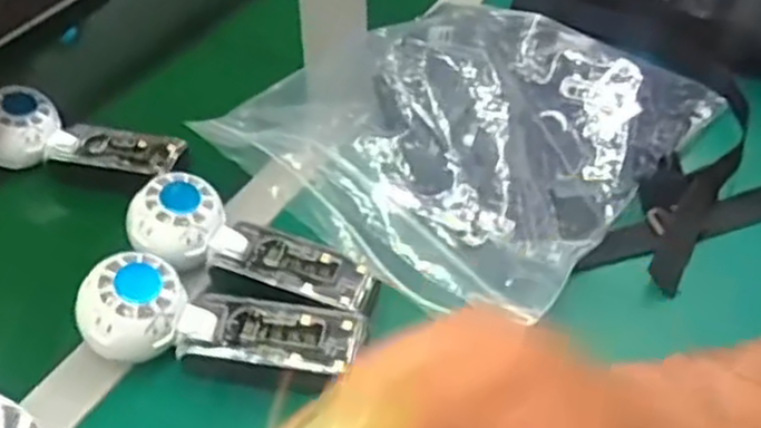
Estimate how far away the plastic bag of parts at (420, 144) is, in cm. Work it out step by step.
Endpoints: (270, 85), (544, 315)
Actual span ≈ 26.6 cm
Apparent span = √((544 - 270)² + (315 - 85)²) = 358 px
Focal length ≈ 800 px
Depth = focal length × actual span / apparent span = 800 × 26.6 / 358 = 59.4 cm
